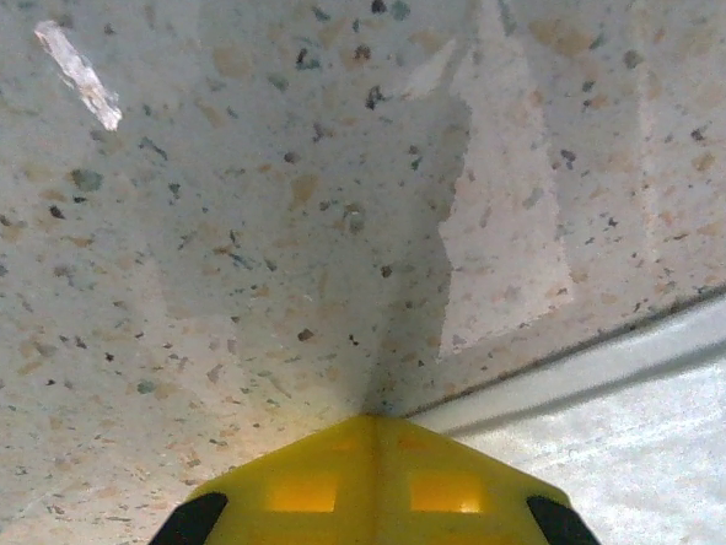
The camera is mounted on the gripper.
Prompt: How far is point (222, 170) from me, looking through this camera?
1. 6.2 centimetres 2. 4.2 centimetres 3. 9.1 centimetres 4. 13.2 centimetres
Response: 1.

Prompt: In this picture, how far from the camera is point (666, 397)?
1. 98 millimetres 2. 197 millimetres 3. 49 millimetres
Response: 1.

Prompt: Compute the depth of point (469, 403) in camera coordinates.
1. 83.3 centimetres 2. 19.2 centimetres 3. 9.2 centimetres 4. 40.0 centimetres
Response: 3.

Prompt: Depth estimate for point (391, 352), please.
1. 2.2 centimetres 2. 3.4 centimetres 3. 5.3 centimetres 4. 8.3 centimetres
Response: 4.

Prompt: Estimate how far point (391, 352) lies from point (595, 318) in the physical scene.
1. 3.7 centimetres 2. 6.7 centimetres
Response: 1.

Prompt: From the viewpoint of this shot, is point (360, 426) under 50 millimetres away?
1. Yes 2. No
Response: 2.

